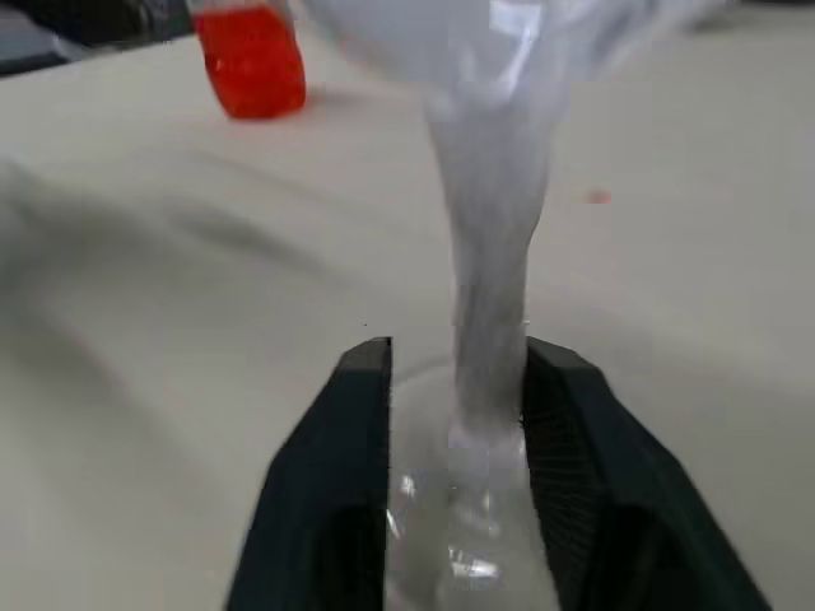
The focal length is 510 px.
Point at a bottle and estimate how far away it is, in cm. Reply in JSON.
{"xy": [252, 60], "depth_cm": 32.9}
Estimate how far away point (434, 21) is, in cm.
6.9
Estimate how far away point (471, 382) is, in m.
0.085
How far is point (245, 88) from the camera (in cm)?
34.0
